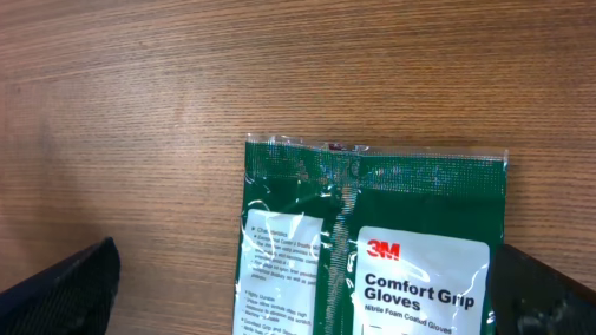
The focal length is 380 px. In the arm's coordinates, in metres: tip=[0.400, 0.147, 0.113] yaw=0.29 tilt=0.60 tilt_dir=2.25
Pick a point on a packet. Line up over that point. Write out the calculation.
Packet: pixel (371, 238)
Where the gripper would land: (355, 213)
Offset right in the image ≈ 0.008 m
Offset up in the image ≈ -0.012 m
Image right, in the arm's axes = (cos(yaw), sin(yaw)) = (cos(0.29), sin(0.29)) = (0.958, 0.286)
Image up, in the arm's axes = (-sin(yaw), cos(yaw)) = (-0.286, 0.958)
Move = offset right × image right + offset up × image up = 0.008 × (0.958, 0.286) + (-0.012) × (-0.286, 0.958) = (0.011, -0.009) m
Target = tip + move = (0.400, 0.147) + (0.011, -0.009) = (0.411, 0.138) m
Distance to move = √(0.011² + (-0.009)²) = 0.014 m
Lined up to begin with (within 0.02 m)? 0.014 < 0.02, so yes
